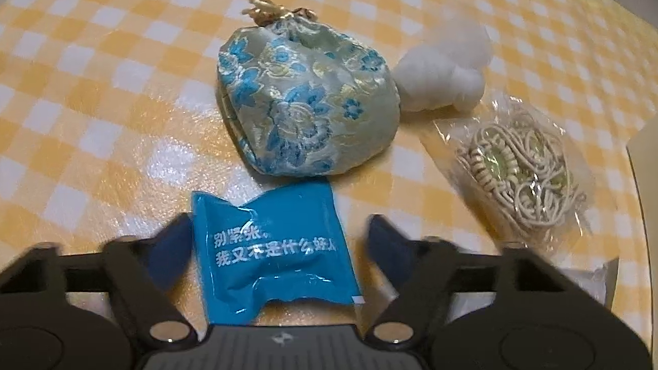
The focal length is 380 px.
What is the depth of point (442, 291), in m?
0.072
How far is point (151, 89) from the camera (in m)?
0.195
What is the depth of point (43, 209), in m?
0.150
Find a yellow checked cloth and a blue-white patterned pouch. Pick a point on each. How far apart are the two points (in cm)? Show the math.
Yellow checked cloth: pixel (75, 125), depth ≈ 17.5 cm
Blue-white patterned pouch: pixel (308, 100), depth ≈ 16.6 cm
Offset in the image plane ≈ 11.9 cm
Depth offset = 17.5 − 16.6 = 0.9 cm
Distance = √(offset in the image plane² + depth offset²) = √(11.9² + 0.9²) = 11.9 cm
